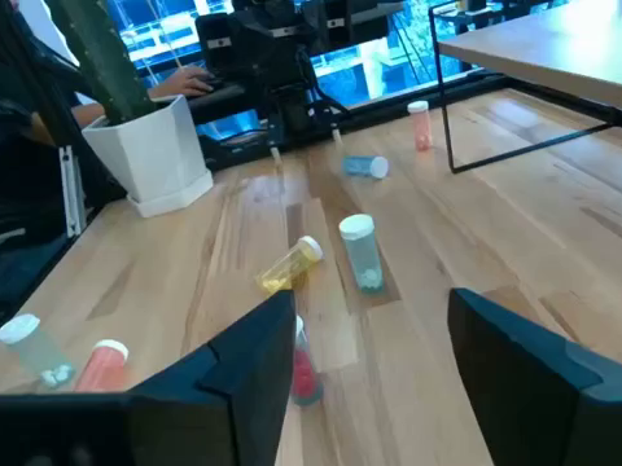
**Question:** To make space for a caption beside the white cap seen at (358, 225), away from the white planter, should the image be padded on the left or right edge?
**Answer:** right

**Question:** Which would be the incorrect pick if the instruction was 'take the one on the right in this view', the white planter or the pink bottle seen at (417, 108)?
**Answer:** the white planter

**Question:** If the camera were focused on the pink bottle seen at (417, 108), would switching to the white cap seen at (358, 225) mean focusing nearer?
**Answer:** yes

